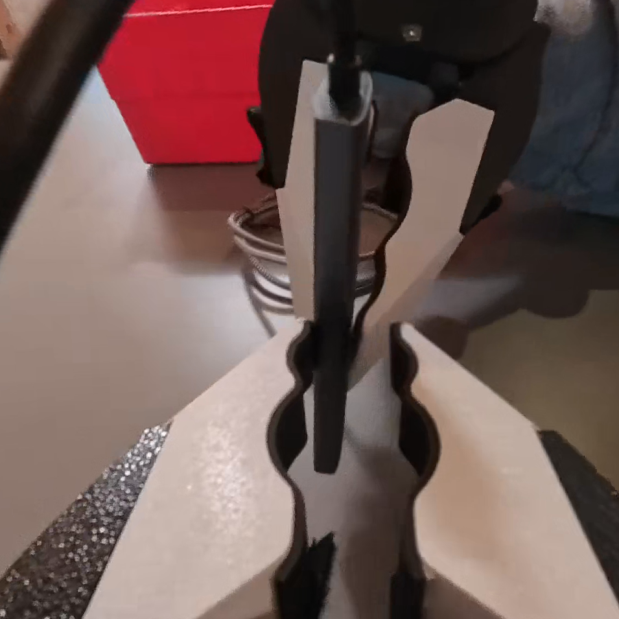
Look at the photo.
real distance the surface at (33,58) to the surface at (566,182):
285 mm.
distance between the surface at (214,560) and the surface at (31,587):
23 mm.
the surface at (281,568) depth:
66 mm.
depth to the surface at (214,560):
68 mm.
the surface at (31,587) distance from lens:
66 mm.
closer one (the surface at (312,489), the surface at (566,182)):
The surface at (312,489).
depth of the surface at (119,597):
64 mm.
